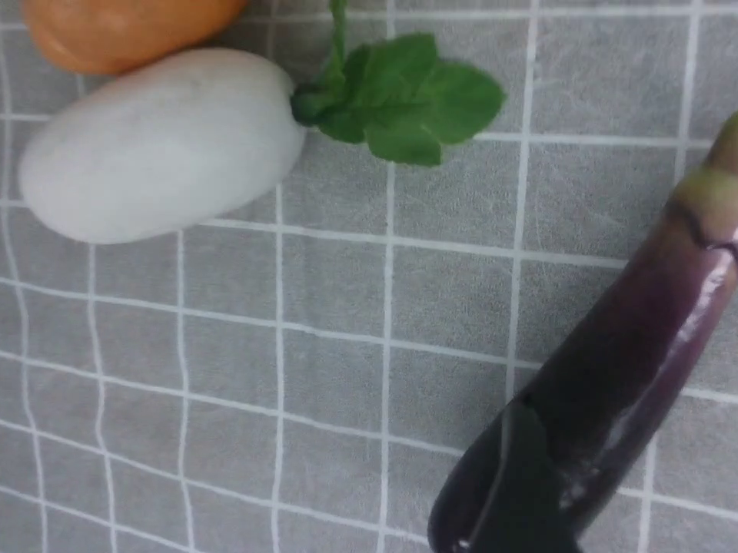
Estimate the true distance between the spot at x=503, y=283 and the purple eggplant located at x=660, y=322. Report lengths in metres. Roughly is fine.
0.08 metres
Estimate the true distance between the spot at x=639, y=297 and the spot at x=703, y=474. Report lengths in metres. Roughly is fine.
0.08 metres
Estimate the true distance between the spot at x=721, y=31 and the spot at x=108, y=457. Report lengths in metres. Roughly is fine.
0.34 metres
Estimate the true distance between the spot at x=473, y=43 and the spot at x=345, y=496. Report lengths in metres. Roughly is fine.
0.19 metres
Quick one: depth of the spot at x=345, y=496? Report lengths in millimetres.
306 millimetres
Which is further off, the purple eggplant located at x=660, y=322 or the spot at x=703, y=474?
The spot at x=703, y=474
